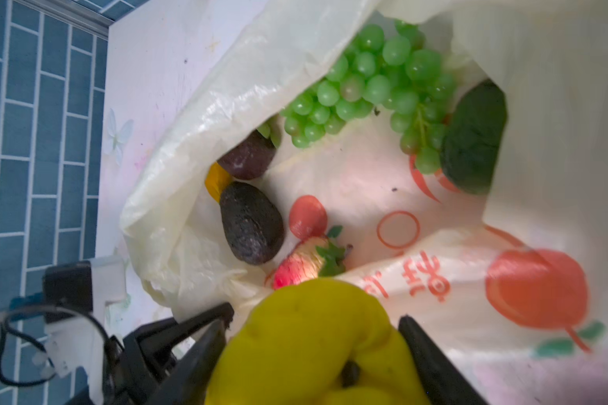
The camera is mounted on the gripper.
the dark green fruit at x=251, y=216 measured width - 6 centimetres
